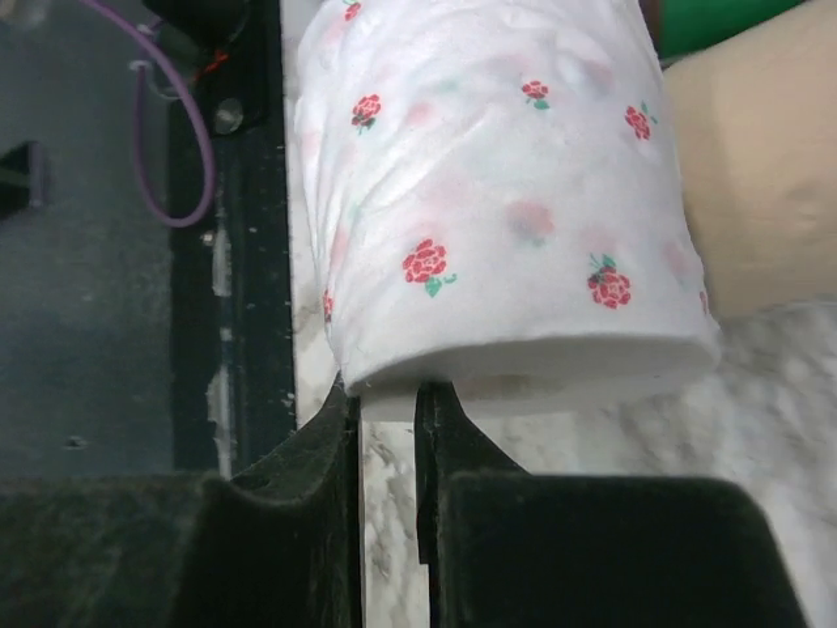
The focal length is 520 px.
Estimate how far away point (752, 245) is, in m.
0.181
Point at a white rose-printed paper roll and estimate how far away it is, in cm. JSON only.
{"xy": [489, 156], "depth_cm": 11.5}
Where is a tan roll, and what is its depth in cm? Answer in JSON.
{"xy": [753, 98], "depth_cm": 17.4}
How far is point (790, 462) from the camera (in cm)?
24.7
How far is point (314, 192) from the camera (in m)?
0.143
